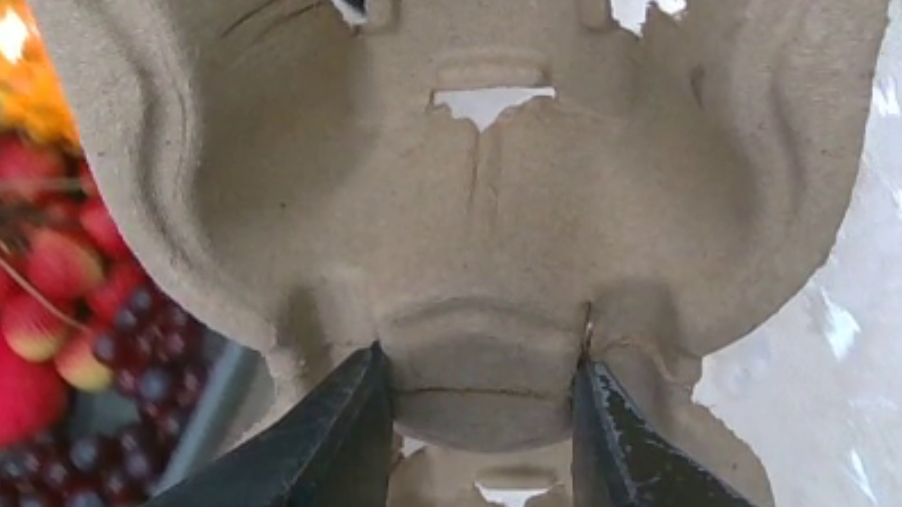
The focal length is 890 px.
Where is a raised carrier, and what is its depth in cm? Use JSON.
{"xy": [446, 21], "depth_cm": 14.2}
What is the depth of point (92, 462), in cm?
46.7
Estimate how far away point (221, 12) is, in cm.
12.3
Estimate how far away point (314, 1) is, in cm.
13.7
